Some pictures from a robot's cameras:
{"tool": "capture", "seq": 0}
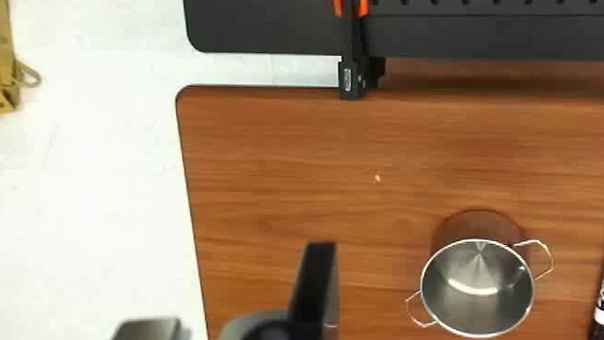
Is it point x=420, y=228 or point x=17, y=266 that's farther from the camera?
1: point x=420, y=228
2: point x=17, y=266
2: point x=17, y=266
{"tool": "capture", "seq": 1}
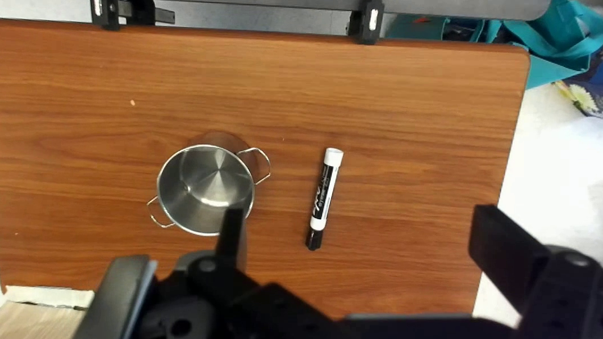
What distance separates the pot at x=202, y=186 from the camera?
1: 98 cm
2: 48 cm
2: 48 cm
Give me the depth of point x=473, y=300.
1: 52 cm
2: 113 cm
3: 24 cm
1: 52 cm
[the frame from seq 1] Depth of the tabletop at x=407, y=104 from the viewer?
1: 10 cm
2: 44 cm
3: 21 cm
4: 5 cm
2: 44 cm
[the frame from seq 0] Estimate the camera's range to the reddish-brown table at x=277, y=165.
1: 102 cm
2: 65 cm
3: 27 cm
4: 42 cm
2: 65 cm
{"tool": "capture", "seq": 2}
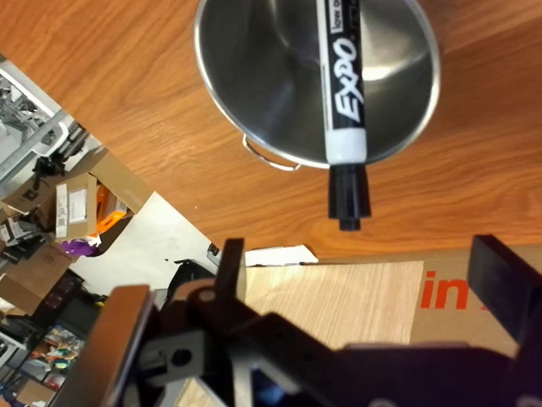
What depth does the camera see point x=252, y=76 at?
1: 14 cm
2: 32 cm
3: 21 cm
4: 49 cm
3: 21 cm
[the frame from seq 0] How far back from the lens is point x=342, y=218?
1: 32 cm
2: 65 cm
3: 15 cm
2: 65 cm
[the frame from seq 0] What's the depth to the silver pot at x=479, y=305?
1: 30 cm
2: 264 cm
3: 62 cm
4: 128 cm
3: 62 cm
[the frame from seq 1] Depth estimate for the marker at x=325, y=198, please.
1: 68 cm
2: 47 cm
2: 47 cm
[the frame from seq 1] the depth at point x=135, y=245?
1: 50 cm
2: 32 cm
1: 50 cm
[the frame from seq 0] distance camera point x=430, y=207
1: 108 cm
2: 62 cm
2: 62 cm
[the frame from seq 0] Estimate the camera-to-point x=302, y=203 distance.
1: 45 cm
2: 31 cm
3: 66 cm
3: 66 cm
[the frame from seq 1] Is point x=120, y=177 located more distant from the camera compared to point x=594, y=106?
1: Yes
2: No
2: No
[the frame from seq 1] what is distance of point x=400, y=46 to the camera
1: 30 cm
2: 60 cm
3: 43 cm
3: 43 cm
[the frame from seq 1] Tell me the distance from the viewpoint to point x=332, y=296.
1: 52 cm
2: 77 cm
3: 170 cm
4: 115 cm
1: 52 cm
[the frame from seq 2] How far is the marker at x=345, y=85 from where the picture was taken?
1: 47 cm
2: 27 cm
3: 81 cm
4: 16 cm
4: 16 cm
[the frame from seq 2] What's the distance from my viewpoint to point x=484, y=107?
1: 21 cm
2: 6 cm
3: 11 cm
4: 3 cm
1: 21 cm
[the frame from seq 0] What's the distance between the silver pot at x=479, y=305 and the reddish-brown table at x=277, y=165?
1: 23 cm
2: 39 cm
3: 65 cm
1: 23 cm
